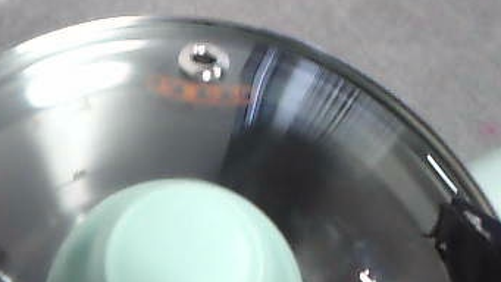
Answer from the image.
How far do I need to slide sideways to line up with the lid @ (97, 107)? Tell me briefly.

Roughly 0.03 m left.

Robot self-check: advance 0.02 m in gripper direction; still short of the lid @ (97, 107)?

yes

